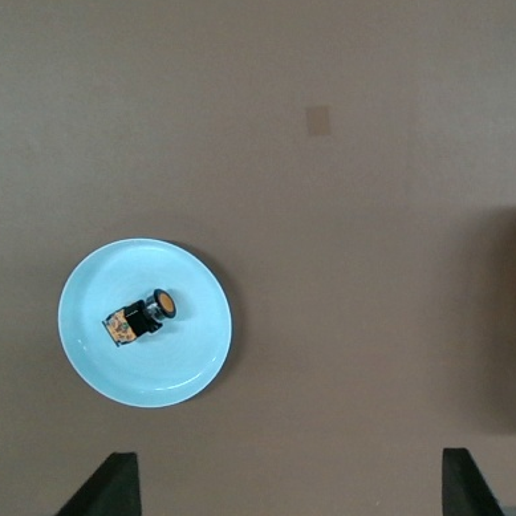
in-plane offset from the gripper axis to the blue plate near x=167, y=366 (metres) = 0.17 left, 0.08 down
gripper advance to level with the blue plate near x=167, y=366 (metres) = 0.40
